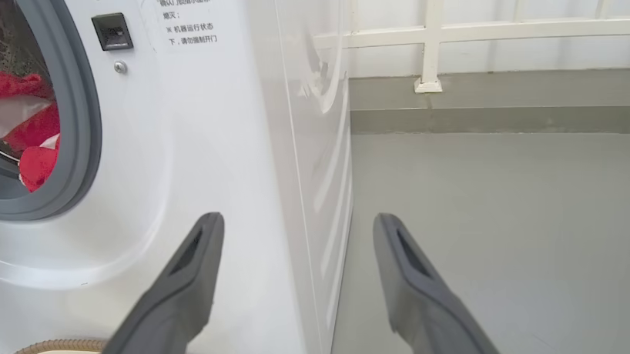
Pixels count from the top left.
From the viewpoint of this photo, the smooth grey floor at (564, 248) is 67.2 centimeters away.
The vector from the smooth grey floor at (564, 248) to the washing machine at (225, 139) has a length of 66.7 centimeters.
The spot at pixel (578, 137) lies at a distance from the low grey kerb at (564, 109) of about 8.0 centimeters.
